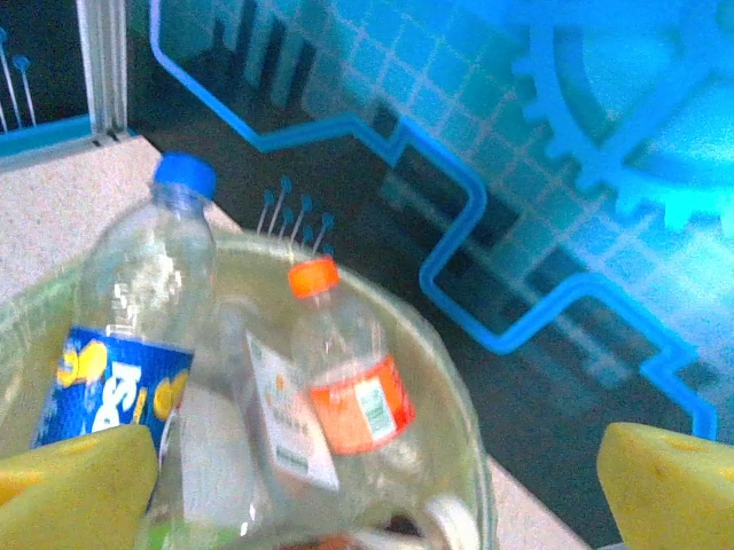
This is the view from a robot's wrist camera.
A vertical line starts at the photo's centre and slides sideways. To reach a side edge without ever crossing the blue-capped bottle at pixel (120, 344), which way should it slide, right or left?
Right.
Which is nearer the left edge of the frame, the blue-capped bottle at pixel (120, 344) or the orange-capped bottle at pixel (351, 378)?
The blue-capped bottle.
